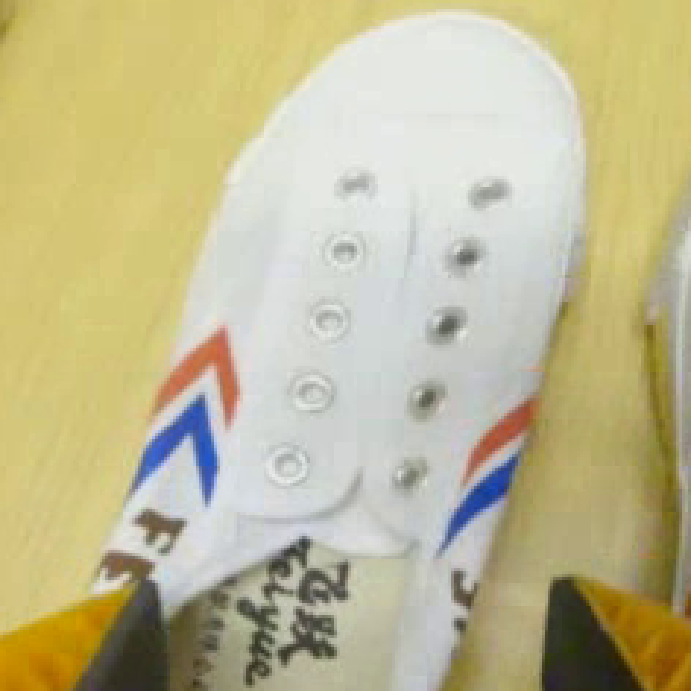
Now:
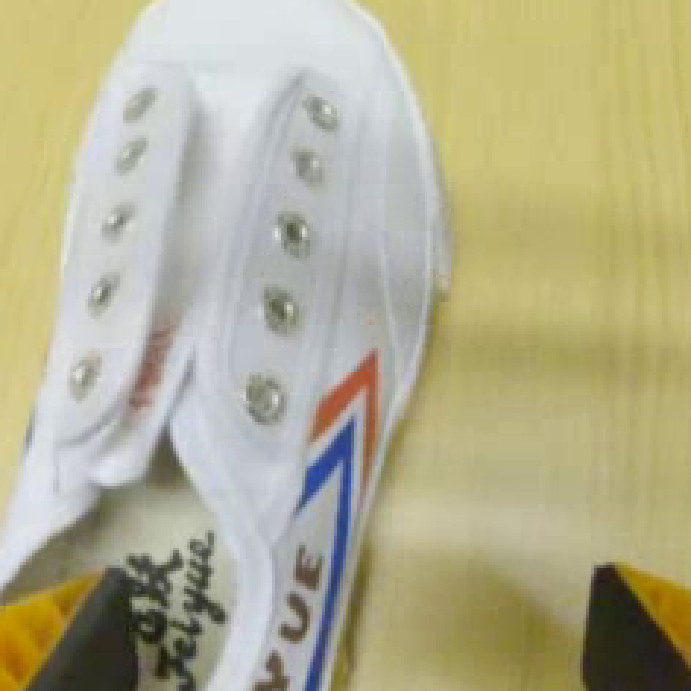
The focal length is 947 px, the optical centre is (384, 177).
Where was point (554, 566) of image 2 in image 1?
out of view
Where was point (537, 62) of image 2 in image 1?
out of view
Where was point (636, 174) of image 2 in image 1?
out of view
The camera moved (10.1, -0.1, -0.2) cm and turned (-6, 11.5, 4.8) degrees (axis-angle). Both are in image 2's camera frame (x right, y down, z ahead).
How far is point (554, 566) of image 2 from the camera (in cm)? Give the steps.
In image 1: out of view, so can't triangulate
Estimated depth ≈ 18.6 cm
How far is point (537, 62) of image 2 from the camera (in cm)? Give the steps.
In image 1: out of view, so can't triangulate
Estimated depth ≈ 25.6 cm
